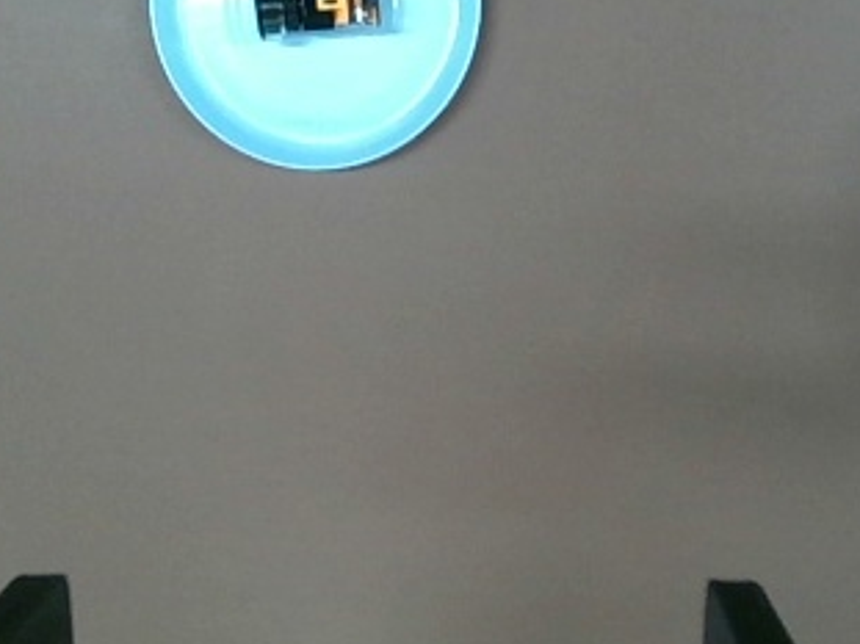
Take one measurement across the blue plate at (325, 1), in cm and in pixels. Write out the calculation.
Physical size ≈ 18.4 cm
Edges: (150, 1), (479, 1)
Apparent size = 479 − 150 = 329 px
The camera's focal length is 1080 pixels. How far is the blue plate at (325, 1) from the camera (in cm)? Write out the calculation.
Depth = focal length × physical size ÷ apparent size = 1080 × 18.4 ÷ 329 = 60.4 cm
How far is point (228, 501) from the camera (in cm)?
65.5
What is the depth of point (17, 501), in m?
0.661
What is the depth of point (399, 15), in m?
0.601
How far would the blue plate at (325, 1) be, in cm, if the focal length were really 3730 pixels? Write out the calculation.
Depth = focal length × physical size ÷ apparent size = 3730 × 18.4 ÷ 329 = 208.6 cm
